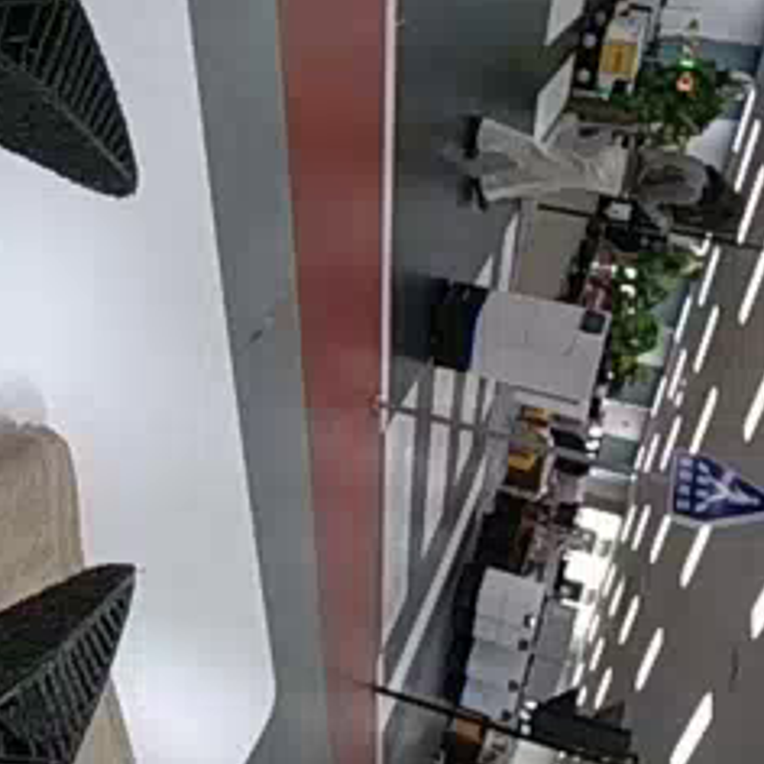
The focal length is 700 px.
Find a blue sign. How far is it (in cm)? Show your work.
Position in the image: (717, 500)
Edges: (671, 490), (762, 490)
Span in the image = 762 - 671 = 91 px
Real span: about 40.7 cm
Distance from the camera = focal length * real span / span in the image = 700 * 40.7 / 91 = 313.1 cm
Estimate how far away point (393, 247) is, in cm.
357.5
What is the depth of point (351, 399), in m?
3.53
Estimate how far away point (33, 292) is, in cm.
37.8
